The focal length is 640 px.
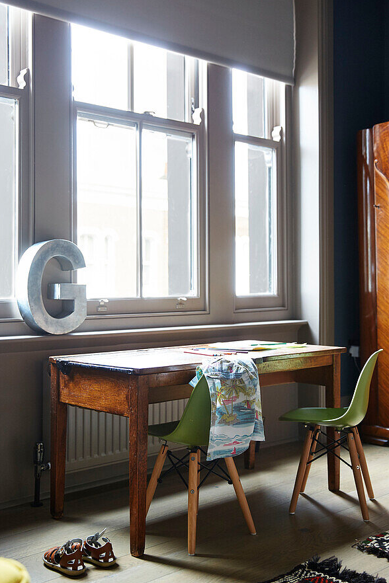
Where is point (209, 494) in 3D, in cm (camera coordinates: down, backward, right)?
(101, -321, 7)

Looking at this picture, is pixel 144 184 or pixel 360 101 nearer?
pixel 144 184

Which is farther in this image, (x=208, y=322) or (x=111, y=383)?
(x=208, y=322)

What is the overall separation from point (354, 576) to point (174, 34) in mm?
2946

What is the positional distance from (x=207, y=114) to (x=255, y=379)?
1.97 meters

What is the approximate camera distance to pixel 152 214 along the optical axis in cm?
374

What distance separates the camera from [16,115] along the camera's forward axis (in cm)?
309

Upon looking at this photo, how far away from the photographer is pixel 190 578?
7.35 feet

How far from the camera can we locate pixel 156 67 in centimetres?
374

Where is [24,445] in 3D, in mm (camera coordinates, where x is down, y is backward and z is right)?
(731, -3042, -807)

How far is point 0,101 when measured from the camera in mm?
3077

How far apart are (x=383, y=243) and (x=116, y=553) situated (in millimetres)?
2736

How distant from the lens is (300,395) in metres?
4.43

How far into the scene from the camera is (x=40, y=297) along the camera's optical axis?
3013 mm

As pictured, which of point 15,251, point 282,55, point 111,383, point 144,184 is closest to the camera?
point 111,383

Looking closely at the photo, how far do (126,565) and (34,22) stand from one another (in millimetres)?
2506

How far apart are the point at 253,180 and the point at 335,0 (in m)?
1.44

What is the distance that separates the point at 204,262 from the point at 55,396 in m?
1.46

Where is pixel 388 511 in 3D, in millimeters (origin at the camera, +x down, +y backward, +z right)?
(991, -2911, 872)

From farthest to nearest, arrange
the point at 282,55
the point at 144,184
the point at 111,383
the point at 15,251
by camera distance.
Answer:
the point at 282,55, the point at 144,184, the point at 15,251, the point at 111,383

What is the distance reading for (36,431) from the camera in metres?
3.09

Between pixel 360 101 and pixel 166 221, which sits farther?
pixel 360 101

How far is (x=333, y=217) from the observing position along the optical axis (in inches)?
176
